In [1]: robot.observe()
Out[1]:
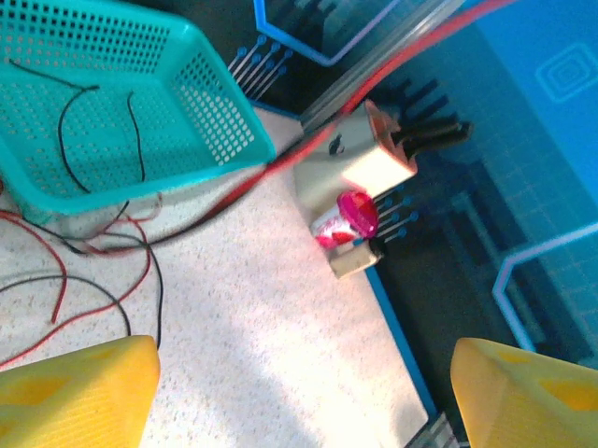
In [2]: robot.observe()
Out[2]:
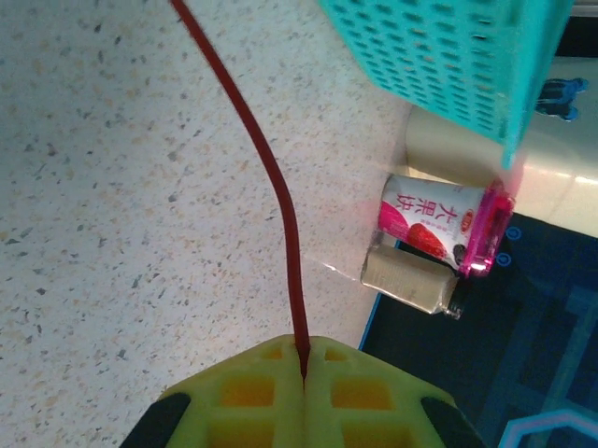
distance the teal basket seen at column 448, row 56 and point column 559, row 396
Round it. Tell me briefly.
~19 in

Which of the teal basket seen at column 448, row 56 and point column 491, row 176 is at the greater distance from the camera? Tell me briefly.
Farther: point column 491, row 176

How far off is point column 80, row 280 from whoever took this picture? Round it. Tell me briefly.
About 5 in from the camera.

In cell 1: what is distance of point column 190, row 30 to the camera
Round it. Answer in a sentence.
Point column 190, row 30 sits about 22 in away.

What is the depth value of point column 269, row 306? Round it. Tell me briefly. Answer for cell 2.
Estimated at 10 in.

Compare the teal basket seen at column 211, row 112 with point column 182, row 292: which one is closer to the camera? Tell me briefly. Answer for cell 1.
Closer: point column 182, row 292

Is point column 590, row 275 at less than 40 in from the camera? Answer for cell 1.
yes

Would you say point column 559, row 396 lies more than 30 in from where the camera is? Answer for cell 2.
no

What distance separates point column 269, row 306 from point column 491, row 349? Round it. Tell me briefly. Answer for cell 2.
Straight line: 15 in.

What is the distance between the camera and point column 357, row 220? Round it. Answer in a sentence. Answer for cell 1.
The camera is 25 in from point column 357, row 220.

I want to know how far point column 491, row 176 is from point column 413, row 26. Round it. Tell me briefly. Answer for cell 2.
About 10 in.

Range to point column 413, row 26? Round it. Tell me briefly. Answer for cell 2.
About 6 in from the camera.

